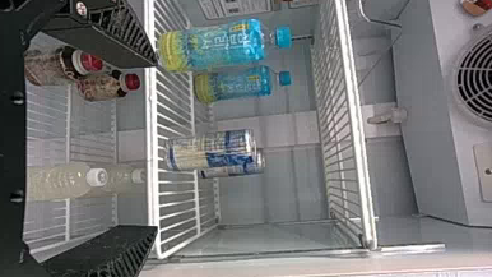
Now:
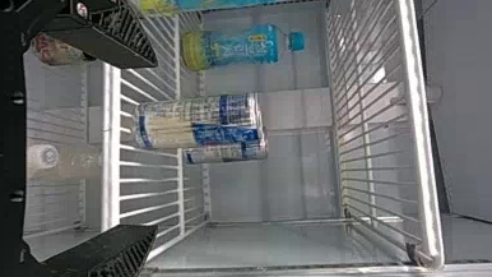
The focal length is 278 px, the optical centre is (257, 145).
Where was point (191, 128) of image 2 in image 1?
[205, 156]
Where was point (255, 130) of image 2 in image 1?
[250, 156]
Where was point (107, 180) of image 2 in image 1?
[150, 194]
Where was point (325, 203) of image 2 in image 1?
[315, 207]
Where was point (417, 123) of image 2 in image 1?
[357, 151]
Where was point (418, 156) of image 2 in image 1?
[358, 173]
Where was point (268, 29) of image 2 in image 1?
[262, 71]
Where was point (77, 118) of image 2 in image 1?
[108, 141]
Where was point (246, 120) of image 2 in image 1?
[243, 149]
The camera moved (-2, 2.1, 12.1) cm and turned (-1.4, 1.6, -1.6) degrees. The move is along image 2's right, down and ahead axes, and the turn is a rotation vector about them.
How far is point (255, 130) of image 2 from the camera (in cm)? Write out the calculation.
Match in image 1: (250, 156)
Lens distortion: small
With the camera's turn undone = (250, 156) rotated by (1.4, -1.6, 1.6) degrees = (242, 149)
Shift in y = 149 - 130 = 19 px
Pixels from centre = 149 - 145 = 4 px
Depth = (focal length * move down - pixels from centre * move ahead) / shift = (278 * 2.1 - 4 * 12.1) / 19 = (583.8 - 48.4) / 19 = 535.4 / 19 = 28.2 cm
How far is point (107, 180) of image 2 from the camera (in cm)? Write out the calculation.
Match in image 1: (150, 194)
Lens distortion: small
With the camera's turn undone = (150, 194) rotated by (1.4, -1.6, 1.6) degrees = (140, 184)
Shift in x = 140 - 107 = 33 px
Pixels from centre = 140 - 257 = -117 px
Depth = (focal length * move right - pixels from centre * move ahead) / shift = (278 * (-2) - (-117) * 12.1) / 33 = (-556 - (-1415.7)) / 33 = 859.7 / 33 = 26.1 cm
